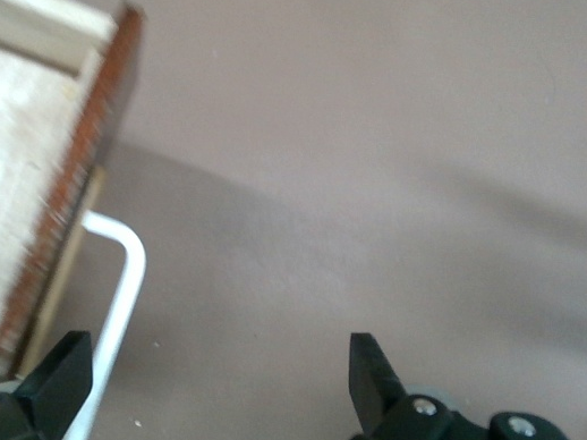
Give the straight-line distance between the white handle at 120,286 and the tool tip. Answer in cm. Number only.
18.4
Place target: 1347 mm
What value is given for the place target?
1347 mm
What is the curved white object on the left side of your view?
A handle
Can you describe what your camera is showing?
A slightly blurry view of a wooden drawer with a curved white handle above a plain greyish-brown surface, with black gripper fingers at the bottom edge.
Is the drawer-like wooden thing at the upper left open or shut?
Open
